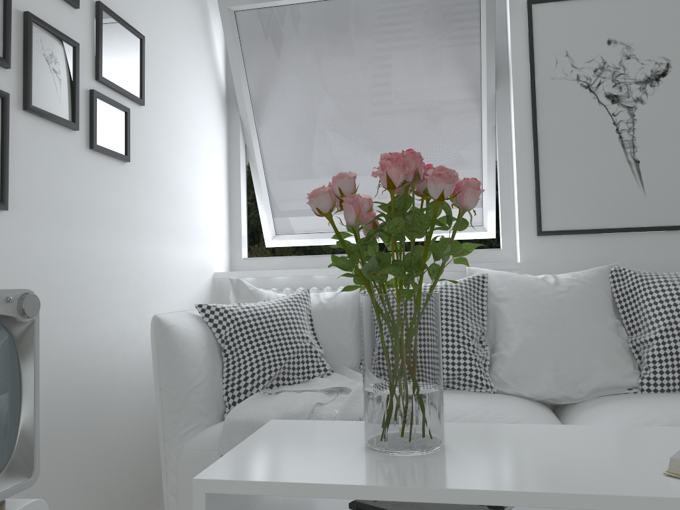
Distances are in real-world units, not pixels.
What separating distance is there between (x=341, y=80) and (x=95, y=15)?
1288 millimetres

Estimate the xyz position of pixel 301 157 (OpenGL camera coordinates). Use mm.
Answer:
(-209, 523, -3163)

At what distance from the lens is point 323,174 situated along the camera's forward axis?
3.19 metres

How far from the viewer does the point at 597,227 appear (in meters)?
2.57

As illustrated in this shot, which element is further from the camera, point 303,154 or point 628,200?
point 303,154

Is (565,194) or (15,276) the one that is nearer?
(15,276)

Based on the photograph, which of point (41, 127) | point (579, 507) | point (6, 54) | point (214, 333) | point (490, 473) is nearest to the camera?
point (579, 507)

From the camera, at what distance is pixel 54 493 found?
167cm

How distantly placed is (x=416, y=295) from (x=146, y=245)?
140 centimetres

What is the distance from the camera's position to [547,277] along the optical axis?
2.26 meters

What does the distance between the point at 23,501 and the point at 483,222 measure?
2586 mm

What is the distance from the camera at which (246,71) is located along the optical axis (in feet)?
9.82

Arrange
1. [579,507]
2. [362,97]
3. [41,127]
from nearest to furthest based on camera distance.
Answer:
[579,507], [41,127], [362,97]

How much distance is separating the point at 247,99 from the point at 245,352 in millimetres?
1531

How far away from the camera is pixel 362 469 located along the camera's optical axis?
1045mm

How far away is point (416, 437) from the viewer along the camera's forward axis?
1.12m

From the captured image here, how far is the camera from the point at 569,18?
104 inches

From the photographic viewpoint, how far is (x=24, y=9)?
162 centimetres

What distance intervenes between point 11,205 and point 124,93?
2.29 ft

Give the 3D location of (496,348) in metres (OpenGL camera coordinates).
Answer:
(0.57, -0.34, -2.15)

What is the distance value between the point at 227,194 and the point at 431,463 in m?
2.21

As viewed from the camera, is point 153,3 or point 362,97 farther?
point 362,97

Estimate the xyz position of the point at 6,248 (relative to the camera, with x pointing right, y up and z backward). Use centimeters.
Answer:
(-86, 2, -153)
